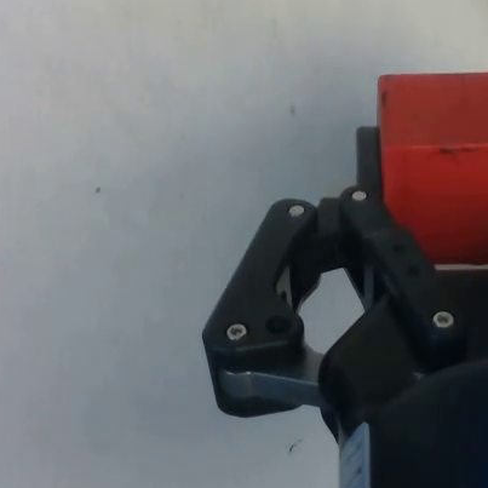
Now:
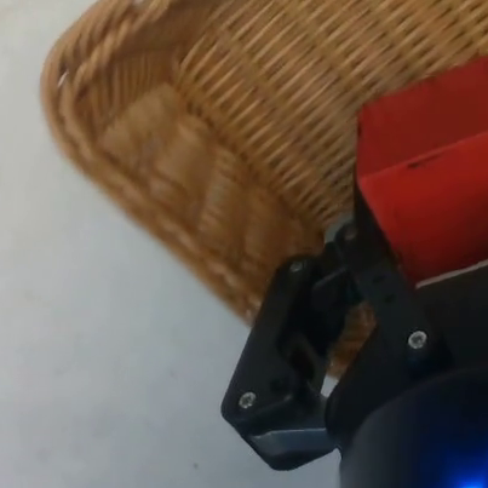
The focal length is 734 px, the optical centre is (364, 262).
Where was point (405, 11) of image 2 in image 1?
out of view
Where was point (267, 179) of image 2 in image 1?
out of view
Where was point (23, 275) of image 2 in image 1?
out of view
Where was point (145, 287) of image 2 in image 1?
out of view
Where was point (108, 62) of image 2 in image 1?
out of view
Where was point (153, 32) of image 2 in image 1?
out of view
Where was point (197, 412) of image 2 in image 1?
[333, 57]
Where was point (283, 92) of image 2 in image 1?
out of view
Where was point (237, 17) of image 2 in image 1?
out of view
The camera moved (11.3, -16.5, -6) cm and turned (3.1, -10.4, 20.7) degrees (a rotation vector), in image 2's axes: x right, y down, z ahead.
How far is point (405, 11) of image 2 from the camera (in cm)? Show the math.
Match in image 1: out of view, so can't triangulate
Depth ≈ 30.3 cm
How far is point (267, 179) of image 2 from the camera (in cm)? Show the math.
Match in image 1: out of view, so can't triangulate
Depth ≈ 33.5 cm
